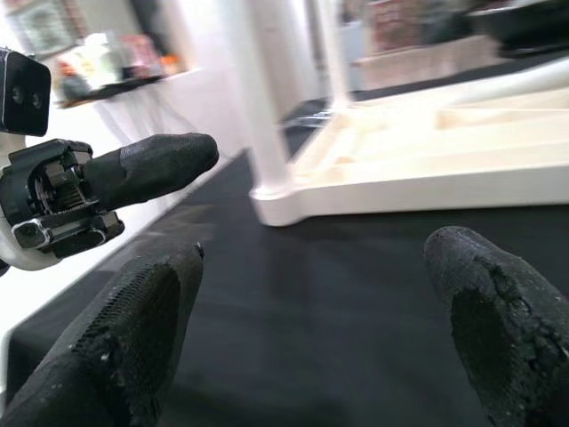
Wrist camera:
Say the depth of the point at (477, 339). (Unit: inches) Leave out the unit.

2.9

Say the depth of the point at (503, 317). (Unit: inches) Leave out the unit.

2.6

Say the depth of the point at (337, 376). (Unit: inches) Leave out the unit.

8.4

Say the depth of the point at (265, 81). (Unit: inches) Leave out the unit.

13.6

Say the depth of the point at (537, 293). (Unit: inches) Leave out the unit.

2.5

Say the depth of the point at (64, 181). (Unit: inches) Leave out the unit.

7.3

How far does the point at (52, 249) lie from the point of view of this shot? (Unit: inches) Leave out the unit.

7.3

